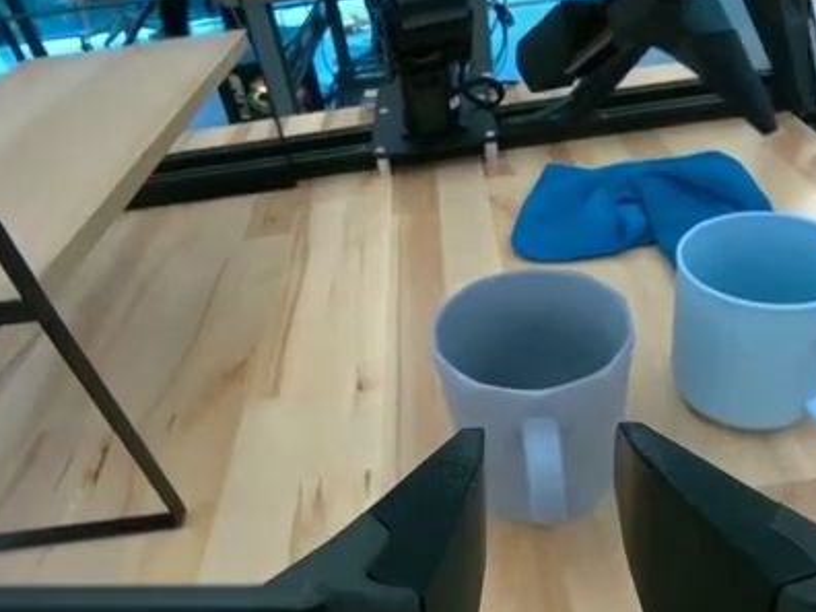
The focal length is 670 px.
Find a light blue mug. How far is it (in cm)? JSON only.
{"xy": [769, 266], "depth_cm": 36.1}
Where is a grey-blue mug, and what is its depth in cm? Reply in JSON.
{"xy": [534, 324], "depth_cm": 33.2}
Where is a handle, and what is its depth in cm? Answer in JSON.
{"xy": [545, 462], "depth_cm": 25.3}
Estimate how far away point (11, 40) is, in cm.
346.1
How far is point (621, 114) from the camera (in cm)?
67.4
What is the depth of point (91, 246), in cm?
30.9
